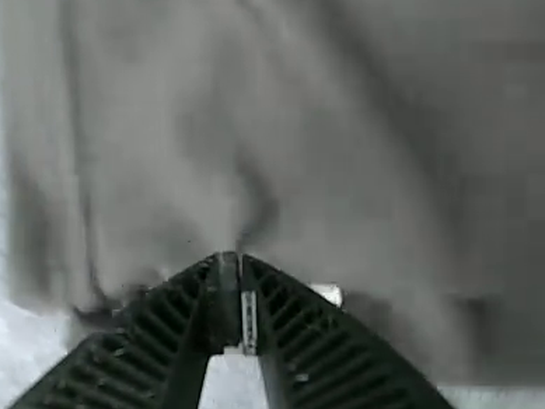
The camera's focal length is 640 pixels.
What distance is pixel [23, 88] from the camera at?
That's 147 mm.
For this image, determine the depth of pixel [170, 95].
The depth is 149 mm.
the depth at pixel [426, 2]?
Around 145 mm.
